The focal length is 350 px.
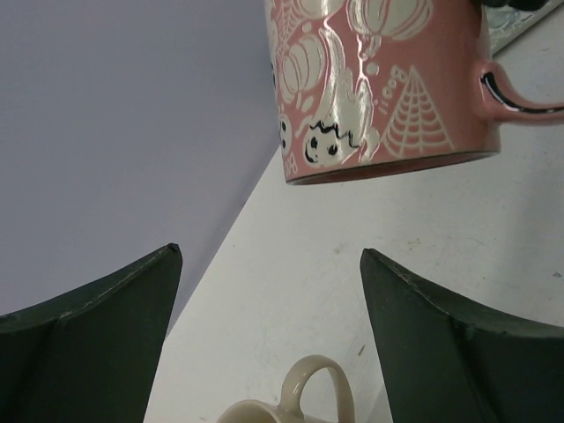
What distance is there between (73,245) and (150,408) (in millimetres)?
289

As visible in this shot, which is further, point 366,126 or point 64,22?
point 64,22

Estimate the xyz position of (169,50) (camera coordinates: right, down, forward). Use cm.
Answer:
(-17.2, -25.6, 53.4)

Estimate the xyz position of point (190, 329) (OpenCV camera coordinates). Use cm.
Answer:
(-15.0, 19.1, 58.1)

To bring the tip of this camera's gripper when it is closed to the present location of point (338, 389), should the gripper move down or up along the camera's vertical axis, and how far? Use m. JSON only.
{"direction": "down", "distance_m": 0.121}

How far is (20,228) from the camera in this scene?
0.48 meters

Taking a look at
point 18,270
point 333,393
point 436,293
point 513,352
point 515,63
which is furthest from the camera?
point 18,270

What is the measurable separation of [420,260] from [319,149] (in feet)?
0.93

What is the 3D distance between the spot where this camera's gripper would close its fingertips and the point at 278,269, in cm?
35.8

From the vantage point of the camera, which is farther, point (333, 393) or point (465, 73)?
point (333, 393)

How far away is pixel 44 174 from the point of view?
0.48 metres

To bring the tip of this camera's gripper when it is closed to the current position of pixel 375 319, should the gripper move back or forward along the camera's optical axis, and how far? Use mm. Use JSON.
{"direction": "back", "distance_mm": 24}

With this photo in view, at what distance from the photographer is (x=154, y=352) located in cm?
12.2

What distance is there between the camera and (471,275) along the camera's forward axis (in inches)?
12.43

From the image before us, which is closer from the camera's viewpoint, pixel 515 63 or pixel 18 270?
pixel 515 63

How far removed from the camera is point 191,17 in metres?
0.54

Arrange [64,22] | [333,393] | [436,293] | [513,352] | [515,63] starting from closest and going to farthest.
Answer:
[513,352] → [436,293] → [333,393] → [515,63] → [64,22]

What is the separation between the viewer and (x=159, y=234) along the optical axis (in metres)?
0.59

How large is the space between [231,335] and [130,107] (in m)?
0.37

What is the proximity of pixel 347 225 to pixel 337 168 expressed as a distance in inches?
13.63

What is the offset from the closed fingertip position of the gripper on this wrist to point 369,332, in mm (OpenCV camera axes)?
(98, 105, 209)

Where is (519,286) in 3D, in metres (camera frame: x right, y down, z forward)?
(0.199, 0.059, 0.285)

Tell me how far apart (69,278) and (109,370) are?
1.714 ft

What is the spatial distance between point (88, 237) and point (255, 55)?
16.42 inches

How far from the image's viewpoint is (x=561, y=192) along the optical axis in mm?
296

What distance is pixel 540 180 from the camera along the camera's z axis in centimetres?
31.2

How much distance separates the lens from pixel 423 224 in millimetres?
374
